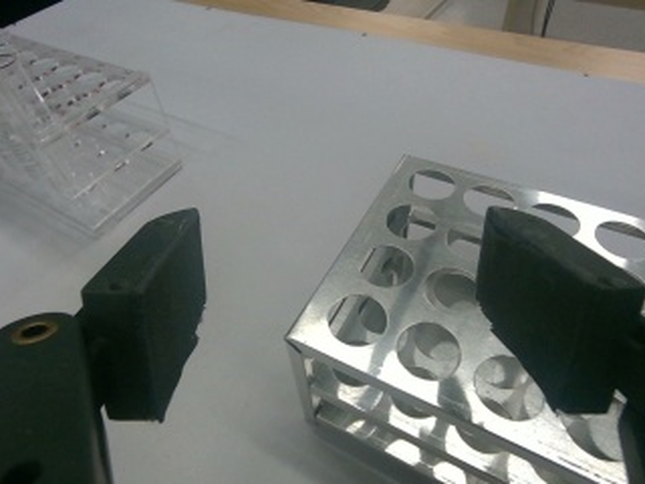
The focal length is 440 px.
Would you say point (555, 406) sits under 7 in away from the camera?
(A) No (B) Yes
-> B
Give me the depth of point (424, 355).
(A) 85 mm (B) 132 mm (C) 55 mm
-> B
